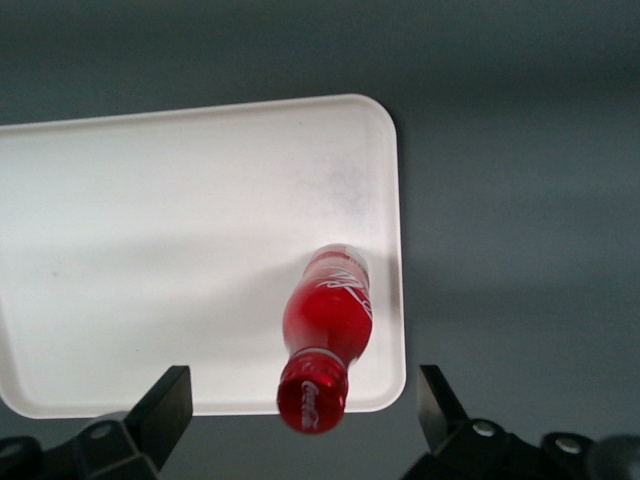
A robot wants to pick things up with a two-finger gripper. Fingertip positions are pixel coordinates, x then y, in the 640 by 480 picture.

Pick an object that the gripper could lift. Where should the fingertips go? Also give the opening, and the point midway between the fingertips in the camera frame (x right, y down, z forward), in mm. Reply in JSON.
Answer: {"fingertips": [[263, 344], [374, 358]], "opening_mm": 50, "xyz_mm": [-3, 50, 172]}

